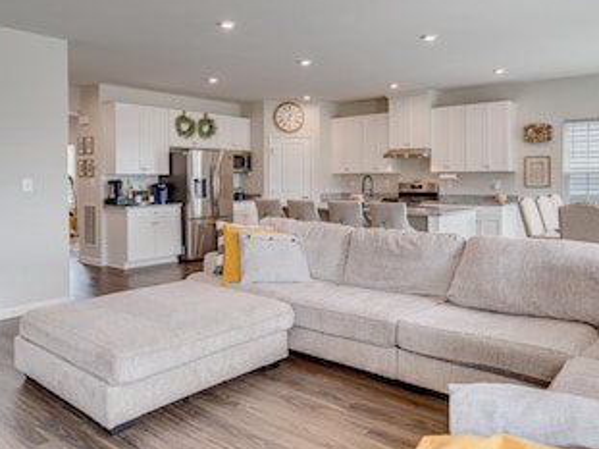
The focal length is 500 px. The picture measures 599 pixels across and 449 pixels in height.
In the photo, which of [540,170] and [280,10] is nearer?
[280,10]

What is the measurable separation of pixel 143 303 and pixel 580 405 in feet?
8.74

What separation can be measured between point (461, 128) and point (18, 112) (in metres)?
5.55

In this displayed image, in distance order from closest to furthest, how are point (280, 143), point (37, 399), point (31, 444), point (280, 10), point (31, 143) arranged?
1. point (31, 444)
2. point (37, 399)
3. point (280, 10)
4. point (31, 143)
5. point (280, 143)

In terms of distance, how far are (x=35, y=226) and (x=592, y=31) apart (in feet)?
17.3

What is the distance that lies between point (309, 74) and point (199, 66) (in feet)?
4.47

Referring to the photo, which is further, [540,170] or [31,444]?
[540,170]

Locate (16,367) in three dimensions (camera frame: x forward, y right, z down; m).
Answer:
(3.13, -1.66, 0.82)

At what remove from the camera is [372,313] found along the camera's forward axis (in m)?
2.98

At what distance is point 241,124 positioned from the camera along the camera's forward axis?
833 cm

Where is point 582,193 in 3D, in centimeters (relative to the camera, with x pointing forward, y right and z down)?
(636, 373, -42)

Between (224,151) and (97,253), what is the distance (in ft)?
7.58

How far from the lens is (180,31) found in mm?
4282

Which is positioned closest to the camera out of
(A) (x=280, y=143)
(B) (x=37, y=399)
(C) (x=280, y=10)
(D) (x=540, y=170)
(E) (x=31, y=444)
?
(E) (x=31, y=444)

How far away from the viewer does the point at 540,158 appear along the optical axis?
21.7ft

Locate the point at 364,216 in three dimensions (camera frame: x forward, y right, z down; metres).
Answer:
(5.45, 0.73, -0.10)

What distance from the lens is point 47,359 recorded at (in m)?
2.81

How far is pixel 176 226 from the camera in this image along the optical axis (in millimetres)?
7291

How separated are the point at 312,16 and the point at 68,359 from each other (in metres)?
2.92

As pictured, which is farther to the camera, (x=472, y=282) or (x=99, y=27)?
(x=99, y=27)

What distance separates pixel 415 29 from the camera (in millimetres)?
4221

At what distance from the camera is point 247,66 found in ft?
18.6

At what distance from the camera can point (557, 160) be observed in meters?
6.50
